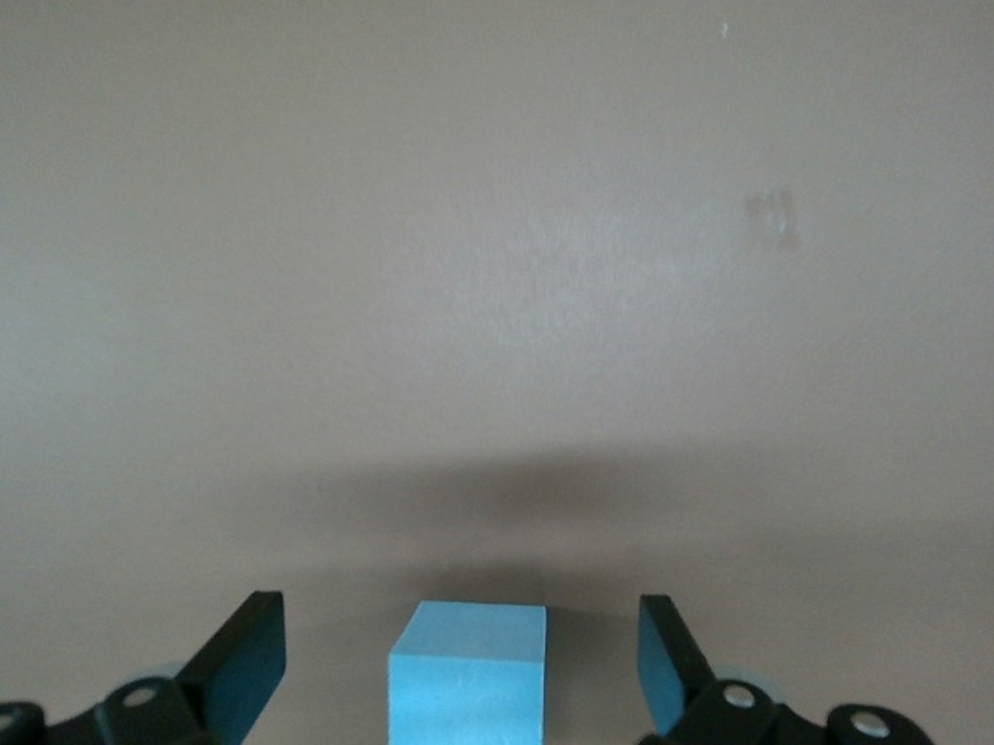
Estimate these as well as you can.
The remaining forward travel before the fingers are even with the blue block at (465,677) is 2.3 in.
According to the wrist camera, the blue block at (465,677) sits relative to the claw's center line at 2.2 in down.
